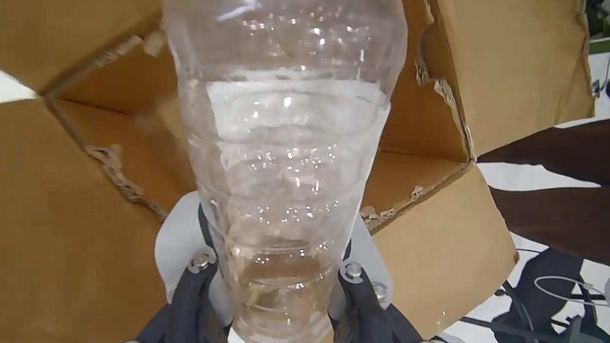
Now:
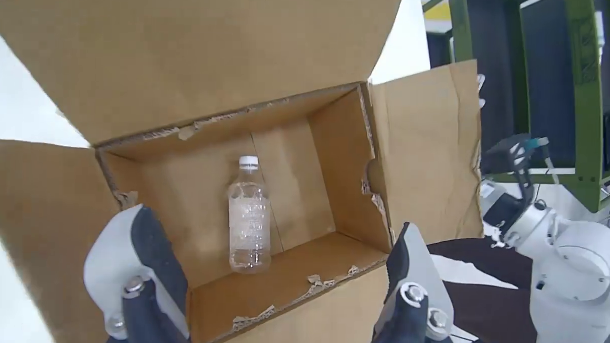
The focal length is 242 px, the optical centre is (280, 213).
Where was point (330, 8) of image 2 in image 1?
out of view
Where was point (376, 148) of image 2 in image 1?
[434, 6]
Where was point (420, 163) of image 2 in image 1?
[502, 17]
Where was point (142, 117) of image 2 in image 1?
[79, 29]
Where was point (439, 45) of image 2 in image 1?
out of view
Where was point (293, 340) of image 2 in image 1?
hidden
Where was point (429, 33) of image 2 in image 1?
out of view
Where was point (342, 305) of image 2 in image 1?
[409, 237]
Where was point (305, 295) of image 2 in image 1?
hidden
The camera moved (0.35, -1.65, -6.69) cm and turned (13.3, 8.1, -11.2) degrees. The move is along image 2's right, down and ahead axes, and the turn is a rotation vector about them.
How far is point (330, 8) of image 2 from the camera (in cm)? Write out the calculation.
In image 1: out of view, so can't triangulate
Depth ≈ 18.8 cm
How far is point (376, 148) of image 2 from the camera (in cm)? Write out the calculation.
In image 1: (434, 6)
Lens distortion: too large to triangulate
Depth ≈ 30.8 cm
